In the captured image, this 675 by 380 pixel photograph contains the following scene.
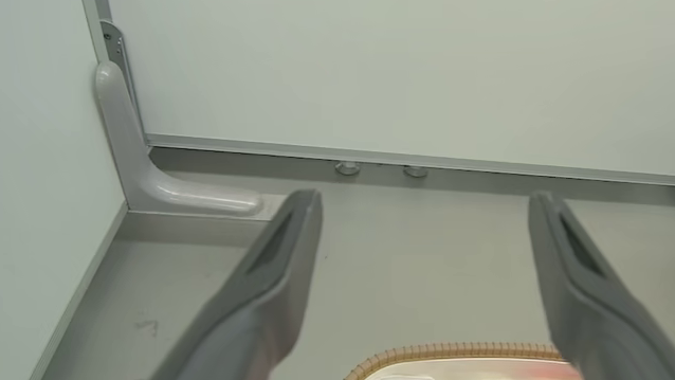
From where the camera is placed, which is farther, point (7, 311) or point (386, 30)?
point (386, 30)

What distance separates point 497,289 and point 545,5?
14.43 inches

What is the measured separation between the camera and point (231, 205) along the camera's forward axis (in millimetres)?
646

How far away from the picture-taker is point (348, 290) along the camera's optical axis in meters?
0.660

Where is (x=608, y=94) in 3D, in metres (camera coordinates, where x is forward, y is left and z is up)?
(0.663, -0.375, 0.133)

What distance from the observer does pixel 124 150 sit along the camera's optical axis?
0.590 meters

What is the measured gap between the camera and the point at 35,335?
1.557 feet

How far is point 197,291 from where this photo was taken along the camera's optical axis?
0.651m

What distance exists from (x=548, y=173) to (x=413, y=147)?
217 mm

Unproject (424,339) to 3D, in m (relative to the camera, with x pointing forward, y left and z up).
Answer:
(0.609, -0.106, -0.177)

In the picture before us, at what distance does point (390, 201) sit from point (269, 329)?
2.337 ft

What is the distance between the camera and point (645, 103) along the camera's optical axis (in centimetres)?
66.6

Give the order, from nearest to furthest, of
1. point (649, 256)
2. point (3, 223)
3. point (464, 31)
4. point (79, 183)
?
point (3, 223)
point (79, 183)
point (464, 31)
point (649, 256)

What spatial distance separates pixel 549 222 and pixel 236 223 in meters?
0.668

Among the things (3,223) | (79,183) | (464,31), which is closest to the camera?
(3,223)

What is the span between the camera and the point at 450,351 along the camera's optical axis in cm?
43.1

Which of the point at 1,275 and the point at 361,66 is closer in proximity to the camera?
the point at 1,275

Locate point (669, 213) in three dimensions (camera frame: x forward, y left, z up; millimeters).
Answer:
(795, -558, -39)

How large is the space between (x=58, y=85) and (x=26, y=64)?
0.049 m

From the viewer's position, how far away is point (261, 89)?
687 millimetres

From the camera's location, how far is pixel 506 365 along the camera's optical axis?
1.441 feet

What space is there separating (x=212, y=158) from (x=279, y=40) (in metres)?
0.269
